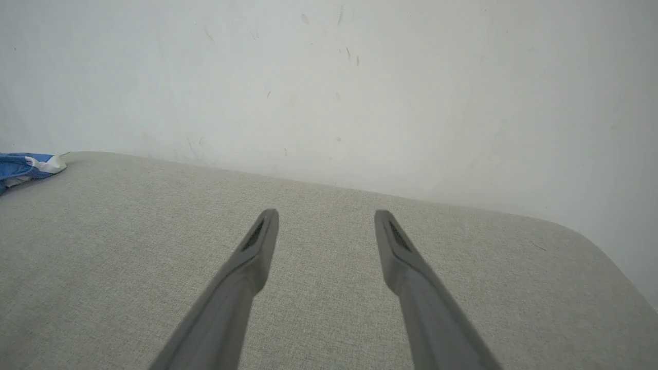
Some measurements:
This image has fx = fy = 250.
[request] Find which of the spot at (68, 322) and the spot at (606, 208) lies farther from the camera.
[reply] The spot at (606, 208).
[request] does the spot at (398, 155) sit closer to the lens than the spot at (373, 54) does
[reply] No.
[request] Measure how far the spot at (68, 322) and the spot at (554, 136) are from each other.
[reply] 700 millimetres.
